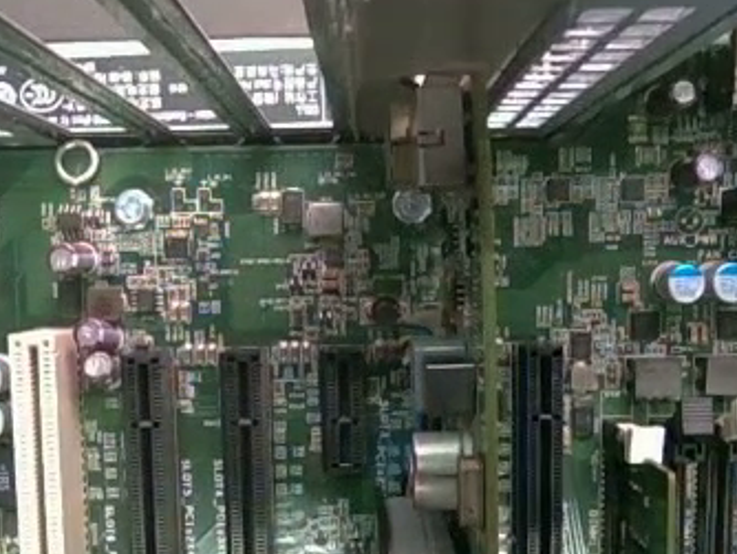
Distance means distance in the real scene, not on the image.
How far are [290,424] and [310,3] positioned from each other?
10.9 cm

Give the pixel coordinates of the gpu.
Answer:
[462, 457]

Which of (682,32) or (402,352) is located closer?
(682,32)

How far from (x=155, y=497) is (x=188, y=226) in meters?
0.058

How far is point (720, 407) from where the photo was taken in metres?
0.181

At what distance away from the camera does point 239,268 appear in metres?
0.184

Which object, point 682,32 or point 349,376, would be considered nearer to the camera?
point 682,32

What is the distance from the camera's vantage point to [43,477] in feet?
0.574

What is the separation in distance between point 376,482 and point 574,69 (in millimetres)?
101

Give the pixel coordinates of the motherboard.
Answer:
(334, 265)

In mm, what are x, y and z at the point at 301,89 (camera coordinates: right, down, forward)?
(-11, -29, 139)

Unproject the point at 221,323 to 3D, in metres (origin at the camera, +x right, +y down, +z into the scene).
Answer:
(-0.031, 0.010, 0.184)

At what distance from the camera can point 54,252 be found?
0.174 metres

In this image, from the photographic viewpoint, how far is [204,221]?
0.604 ft

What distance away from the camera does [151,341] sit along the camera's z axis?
0.184 metres

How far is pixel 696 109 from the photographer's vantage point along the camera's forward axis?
0.600ft

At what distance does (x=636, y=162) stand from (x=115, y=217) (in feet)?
0.361

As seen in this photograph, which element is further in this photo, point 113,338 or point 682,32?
point 113,338

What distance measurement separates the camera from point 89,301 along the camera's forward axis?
0.183 m
